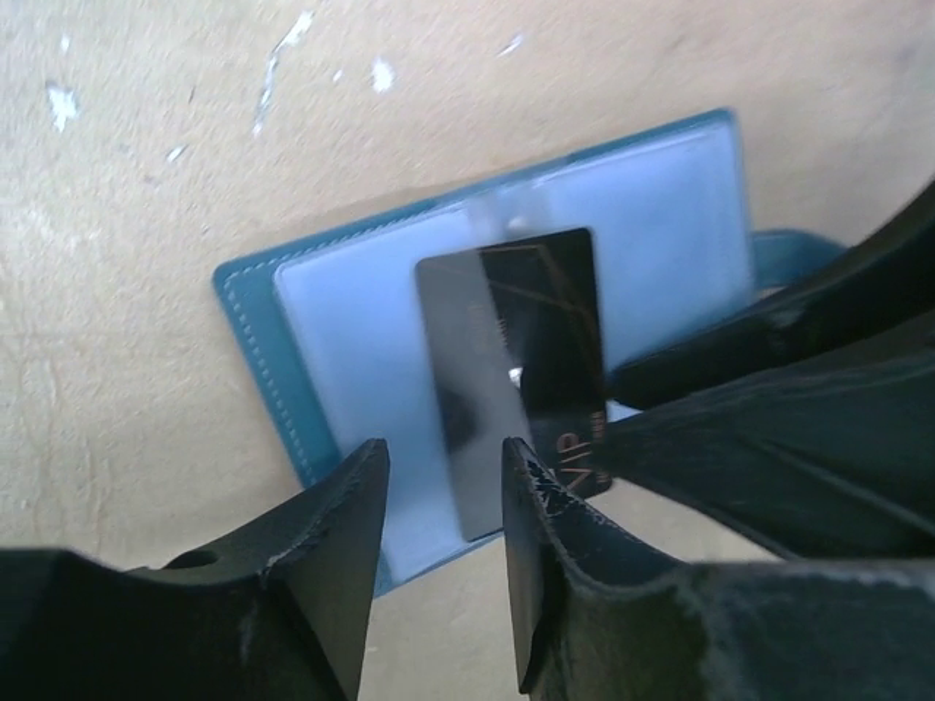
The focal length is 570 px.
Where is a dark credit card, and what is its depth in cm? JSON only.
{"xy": [507, 307], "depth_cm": 15.8}
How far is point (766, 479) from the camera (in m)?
0.13
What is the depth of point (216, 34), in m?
0.13
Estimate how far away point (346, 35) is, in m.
0.14
